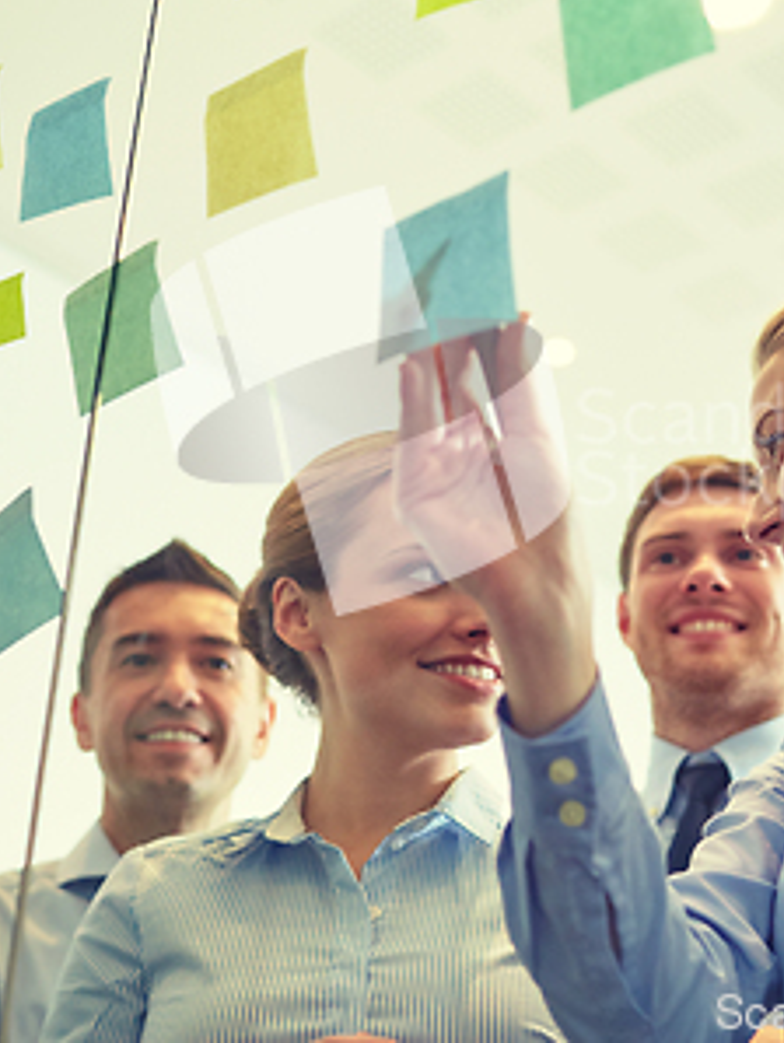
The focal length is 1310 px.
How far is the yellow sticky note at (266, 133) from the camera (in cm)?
119.4
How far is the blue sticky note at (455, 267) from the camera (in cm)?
99.4
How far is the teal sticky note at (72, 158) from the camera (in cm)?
136.9
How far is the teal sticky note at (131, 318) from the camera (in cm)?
121.4
